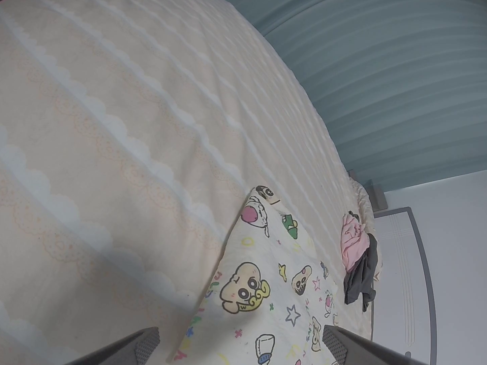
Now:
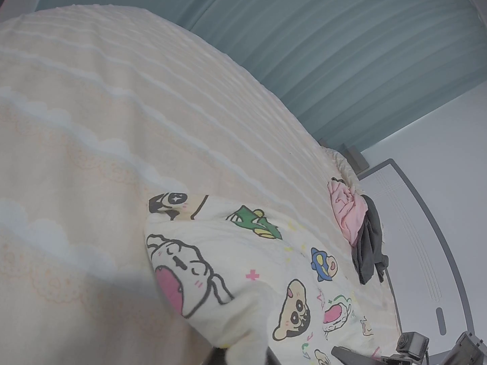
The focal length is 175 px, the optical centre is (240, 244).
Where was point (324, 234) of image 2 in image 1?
[328, 255]
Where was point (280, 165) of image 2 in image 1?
[312, 196]
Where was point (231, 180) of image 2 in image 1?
[283, 204]
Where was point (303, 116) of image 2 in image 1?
[342, 145]
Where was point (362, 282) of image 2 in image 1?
[346, 302]
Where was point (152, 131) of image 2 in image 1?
[250, 162]
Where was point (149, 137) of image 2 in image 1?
[249, 166]
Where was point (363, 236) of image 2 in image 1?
[358, 267]
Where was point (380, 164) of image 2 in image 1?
[398, 209]
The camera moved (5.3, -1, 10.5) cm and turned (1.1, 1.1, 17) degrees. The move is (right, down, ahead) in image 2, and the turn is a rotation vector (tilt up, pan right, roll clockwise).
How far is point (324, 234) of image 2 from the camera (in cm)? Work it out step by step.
In image 1: (328, 255)
Lens distortion: too large to triangulate
Estimated depth ≈ 30.9 cm
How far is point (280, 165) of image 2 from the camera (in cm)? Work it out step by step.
In image 1: (312, 196)
Lens distortion: too large to triangulate
Estimated depth ≈ 29.8 cm
